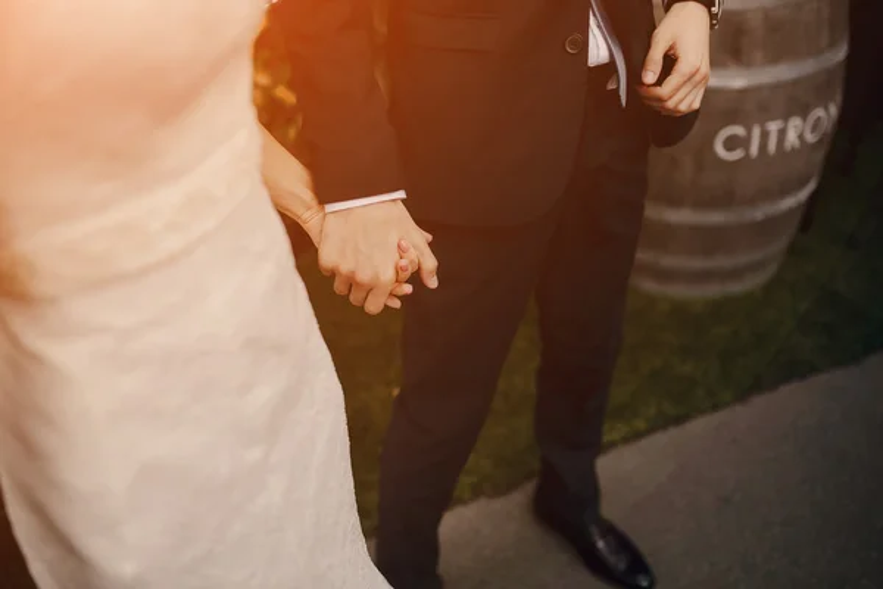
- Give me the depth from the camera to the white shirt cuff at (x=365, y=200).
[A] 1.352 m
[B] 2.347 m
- A
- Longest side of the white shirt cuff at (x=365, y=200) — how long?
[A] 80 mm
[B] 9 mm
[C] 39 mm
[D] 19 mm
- A
